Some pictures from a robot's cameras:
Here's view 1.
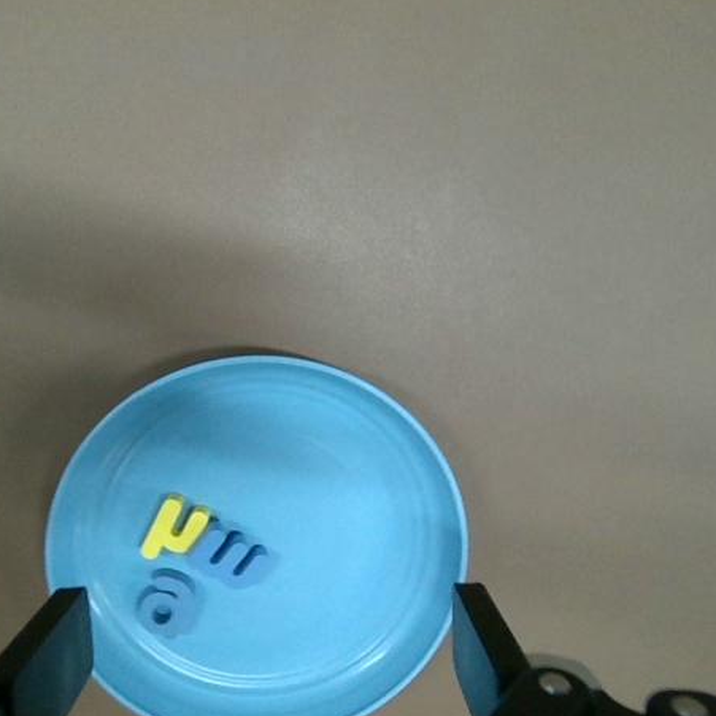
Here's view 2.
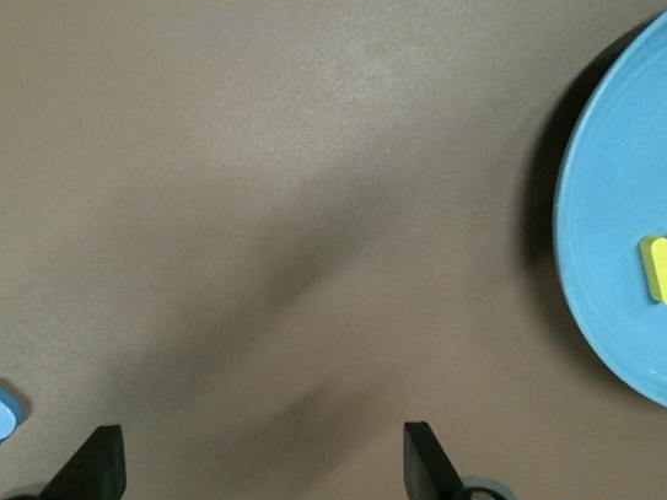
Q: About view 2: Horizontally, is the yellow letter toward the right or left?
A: right
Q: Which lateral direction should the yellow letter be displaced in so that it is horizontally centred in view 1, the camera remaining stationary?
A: right
